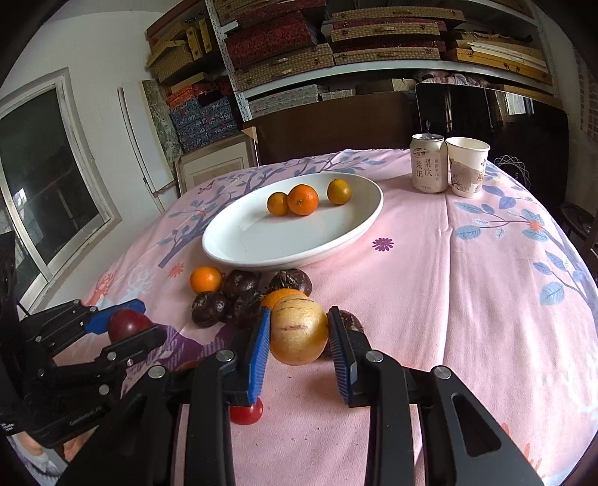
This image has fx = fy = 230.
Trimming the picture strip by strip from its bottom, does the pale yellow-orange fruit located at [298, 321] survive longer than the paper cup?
no
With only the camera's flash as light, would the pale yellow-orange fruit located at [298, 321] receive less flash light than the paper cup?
no
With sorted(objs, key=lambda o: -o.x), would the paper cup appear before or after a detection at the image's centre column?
before
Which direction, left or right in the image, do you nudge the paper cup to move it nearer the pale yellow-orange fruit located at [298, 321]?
left
